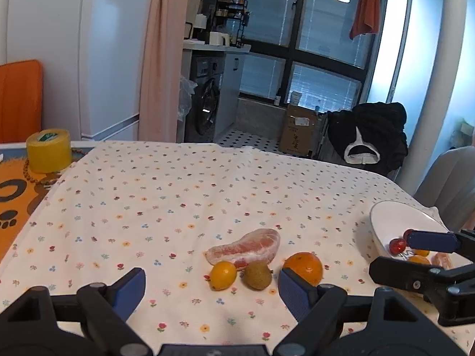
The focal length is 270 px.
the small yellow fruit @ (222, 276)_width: 2.5cm
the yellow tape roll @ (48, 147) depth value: 35.6cm
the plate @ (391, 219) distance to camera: 35.1cm
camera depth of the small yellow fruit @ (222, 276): 24.0cm
